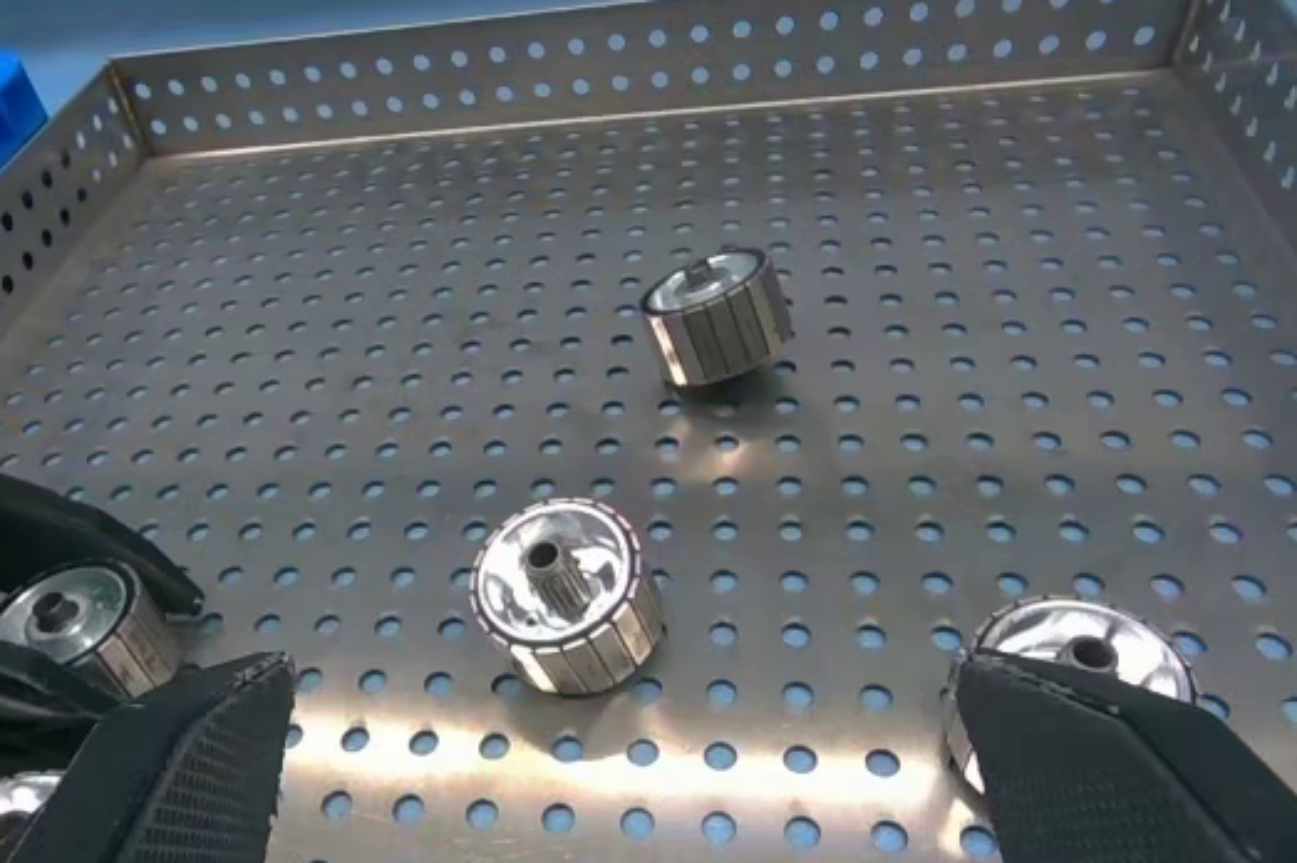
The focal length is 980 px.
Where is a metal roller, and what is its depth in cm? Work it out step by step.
Location: (717, 318)
Opposite edges: (656, 338), (781, 296)
Span in pixels = sqrt((781 - 656)**2 + (338 - 296)**2) = 132 px
True span ~ 3.5 cm
Distance = focal length * true span / span in pixels = 980 * 3.5 / 132 = 26.0 cm
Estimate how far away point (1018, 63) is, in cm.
36.3
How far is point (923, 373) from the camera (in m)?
0.28
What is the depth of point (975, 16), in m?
0.35
